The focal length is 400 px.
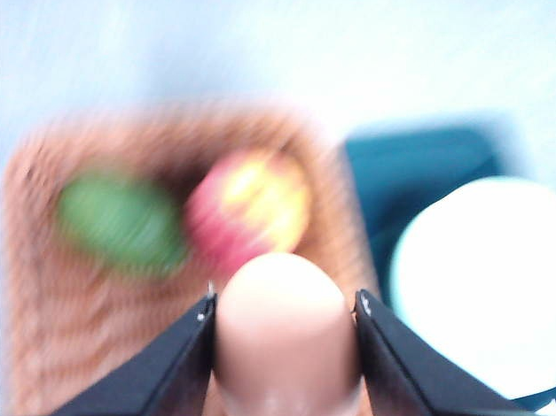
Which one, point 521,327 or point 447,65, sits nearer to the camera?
point 521,327

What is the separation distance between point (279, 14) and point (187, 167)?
0.19 m

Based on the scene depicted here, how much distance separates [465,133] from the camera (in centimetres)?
36.8

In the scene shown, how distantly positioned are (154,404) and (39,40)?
1.152ft

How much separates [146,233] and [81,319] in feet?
0.23

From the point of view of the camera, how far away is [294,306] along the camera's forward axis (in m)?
0.10

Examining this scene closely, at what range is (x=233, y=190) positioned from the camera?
9.34 inches

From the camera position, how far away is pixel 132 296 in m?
0.28

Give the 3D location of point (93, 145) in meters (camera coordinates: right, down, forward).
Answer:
(-0.114, -0.039, 0.255)

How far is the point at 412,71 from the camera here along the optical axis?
15.12 inches

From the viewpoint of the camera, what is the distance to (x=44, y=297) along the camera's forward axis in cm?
23.2

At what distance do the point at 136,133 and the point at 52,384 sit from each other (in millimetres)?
150

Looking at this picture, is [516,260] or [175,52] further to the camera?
[175,52]

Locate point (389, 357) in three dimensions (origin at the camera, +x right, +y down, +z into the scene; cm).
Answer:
(2.5, 3.3, 8.8)

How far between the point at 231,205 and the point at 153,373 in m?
0.15

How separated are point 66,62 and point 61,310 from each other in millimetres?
201

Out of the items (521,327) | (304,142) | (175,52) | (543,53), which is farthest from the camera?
(543,53)

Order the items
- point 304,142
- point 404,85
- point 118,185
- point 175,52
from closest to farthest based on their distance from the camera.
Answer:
point 118,185
point 304,142
point 175,52
point 404,85

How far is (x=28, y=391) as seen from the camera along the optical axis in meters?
0.20

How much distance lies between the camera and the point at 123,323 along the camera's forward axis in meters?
0.27

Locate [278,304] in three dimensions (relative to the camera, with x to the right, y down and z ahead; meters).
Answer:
(0.000, 0.025, 0.105)

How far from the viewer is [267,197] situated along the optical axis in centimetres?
24.0
